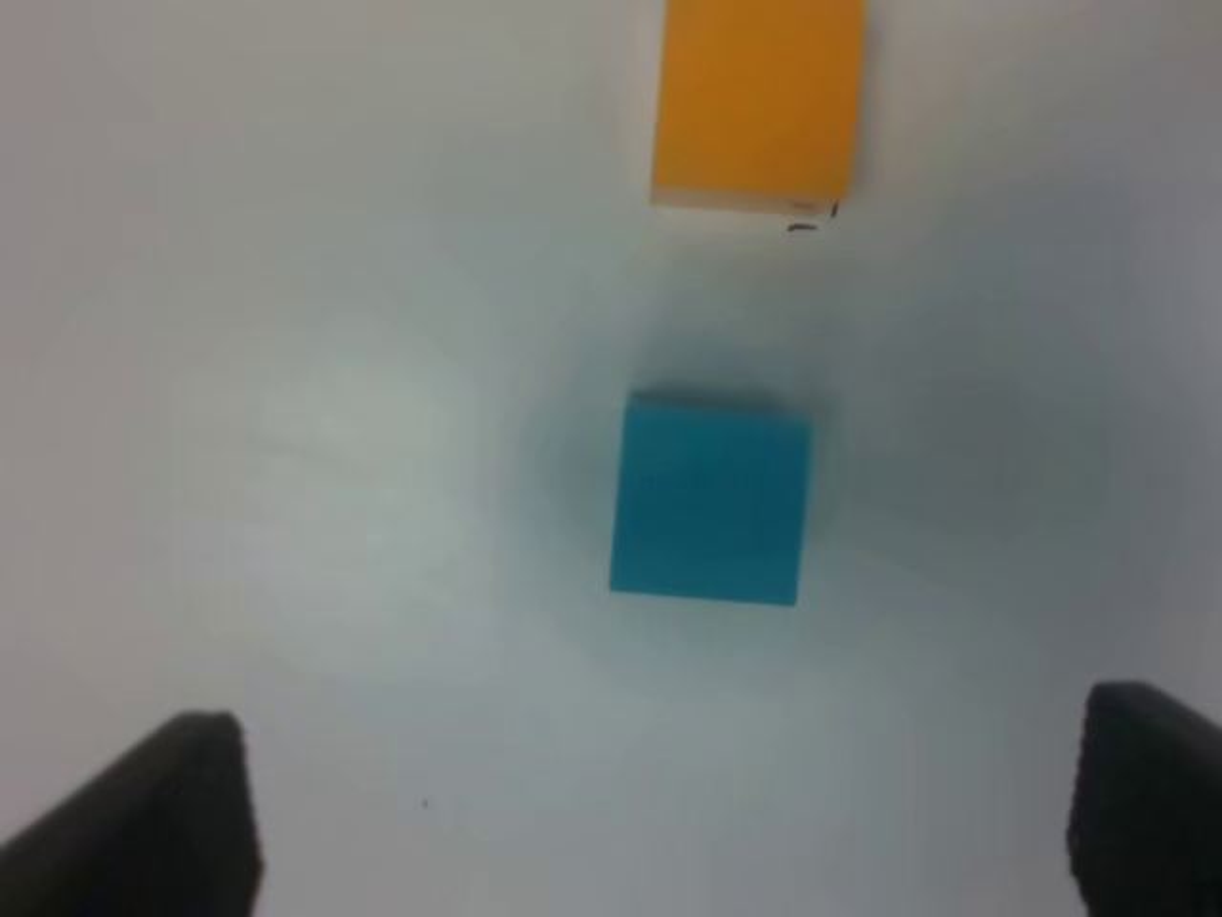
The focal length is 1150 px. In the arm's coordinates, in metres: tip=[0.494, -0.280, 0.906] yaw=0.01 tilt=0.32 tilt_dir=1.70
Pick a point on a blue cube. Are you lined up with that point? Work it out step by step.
Blue cube: at (711, 497)
Spot straight below the gripper: (650, 569)
Offset right in the image: about 0.012 m
Offset up in the image: about 0.016 m
Image right, in the arm's axes = (cos(yaw), sin(yaw)) = (cos(0.01), sin(0.01)) = (1.000, 0.010)
Image up, in the arm's axes = (-sin(yaw), cos(yaw)) = (-0.010, 1.000)
Move = offset right * image right + offset up * image up = 0.012 * (1.000, 0.010) + 0.016 * (-0.010, 1.000) = (0.012, 0.016) m
New position = tip + move = (0.494, -0.280) + (0.012, 0.016) = (0.506, -0.264) m
Distance to move = sqrt(0.012^2 + 0.016^2) = 0.02000 m
Lined up (within 0.02 m)? 0.02000 >= 0.02, so no
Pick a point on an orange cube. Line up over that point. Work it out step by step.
Orange cube: at (758, 98)
Spot straight below the gripper: (650, 569)
Offset right in the image: about 0.022 m
Offset up in the image: about 0.096 m
Image right, in the arm's axes = (cos(yaw), sin(yaw)) = (cos(0.01), sin(0.01)) = (1.000, 0.010)
Image up, in the arm's axes = (-sin(yaw), cos(yaw)) = (-0.010, 1.000)
Move = offset right * image right + offset up * image up = 0.022 * (1.000, 0.010) + 0.096 * (-0.010, 1.000) = (0.021, 0.096) m
New position = tip + move = (0.494, -0.280) + (0.021, 0.096) = (0.515, -0.184) m
Distance to move = sqrt(0.021^2 + 0.096^2) = 0.098 m
Lined up already (within 0.02 m)? 0.098 >= 0.02, so no
